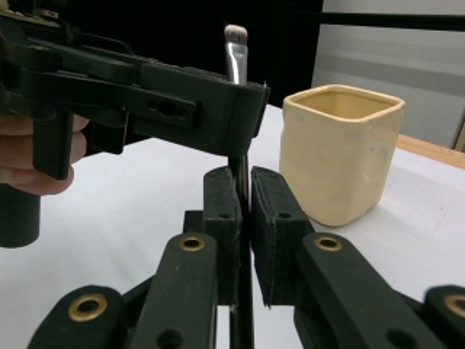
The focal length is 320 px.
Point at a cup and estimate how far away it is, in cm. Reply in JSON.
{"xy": [339, 153], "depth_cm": 25.1}
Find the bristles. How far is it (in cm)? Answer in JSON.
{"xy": [236, 34], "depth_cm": 12.3}
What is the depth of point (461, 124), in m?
1.266
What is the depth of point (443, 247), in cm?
26.7
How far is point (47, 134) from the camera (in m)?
0.127
